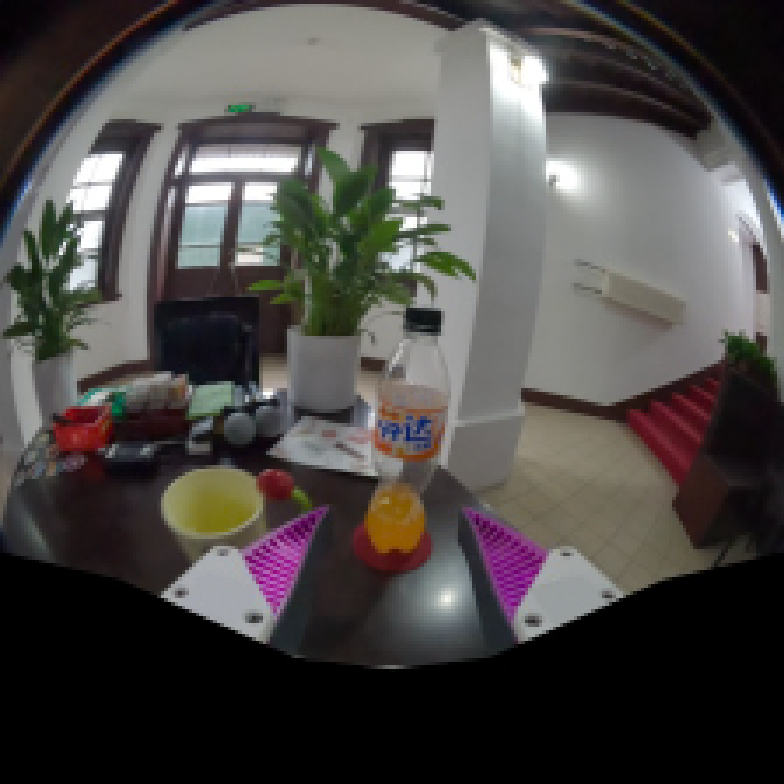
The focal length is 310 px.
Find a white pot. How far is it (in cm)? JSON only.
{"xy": [323, 372], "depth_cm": 57.5}
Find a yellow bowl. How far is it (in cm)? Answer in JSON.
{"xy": [204, 509], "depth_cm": 23.2}
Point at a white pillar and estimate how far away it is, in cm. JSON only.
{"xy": [488, 141], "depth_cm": 87.3}
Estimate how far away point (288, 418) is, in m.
0.568
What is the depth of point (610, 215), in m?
2.071
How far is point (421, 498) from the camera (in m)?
0.391
